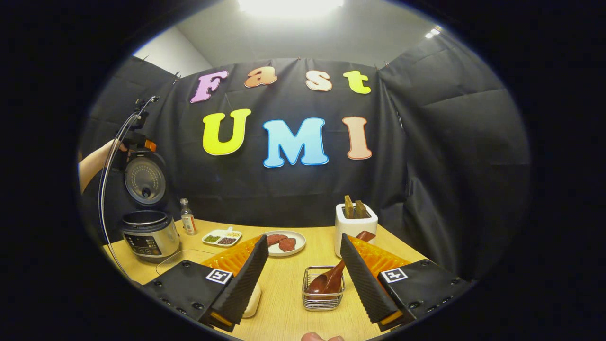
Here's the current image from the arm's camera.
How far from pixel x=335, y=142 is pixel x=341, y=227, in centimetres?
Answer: roughly 57.9cm
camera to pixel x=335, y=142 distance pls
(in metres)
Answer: roughly 0.838m
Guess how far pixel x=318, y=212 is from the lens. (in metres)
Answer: roughly 0.799m
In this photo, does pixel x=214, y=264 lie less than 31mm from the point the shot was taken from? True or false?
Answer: false
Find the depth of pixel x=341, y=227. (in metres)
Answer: roughly 0.408m
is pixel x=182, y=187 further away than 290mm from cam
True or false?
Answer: true
